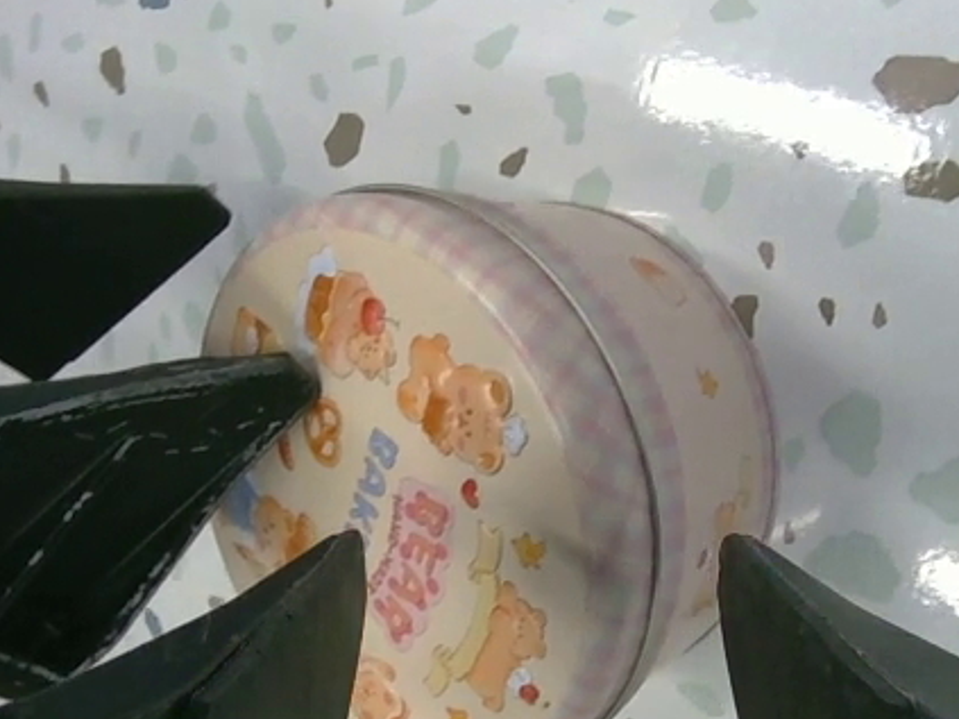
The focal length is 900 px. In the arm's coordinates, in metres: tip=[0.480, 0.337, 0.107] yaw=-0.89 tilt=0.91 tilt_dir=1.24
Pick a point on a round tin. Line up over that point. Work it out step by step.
Round tin: at (538, 429)
Going straight down, the gripper lands at: (586, 539)
Error right in the picture ≈ -0.008 m
Error up in the picture ≈ 0.020 m
Picture right, in the arm's axes = (cos(yaw), sin(yaw)) = (cos(-0.89), sin(-0.89)) = (0.629, -0.777)
Picture up, in the arm's axes = (-sin(yaw), cos(yaw)) = (0.777, 0.629)
Move = error right × picture right + error up × picture up = -0.008 × (0.629, -0.777) + 0.020 × (0.777, 0.629) = (0.011, 0.019) m
New position = tip + move = (0.480, 0.337) + (0.011, 0.019) = (0.491, 0.356) m
Length of the move = √(0.011² + 0.019²) = 0.022 m
Lined up before the move (within 0.02 m)? 0.022 ≥ 0.02, so no
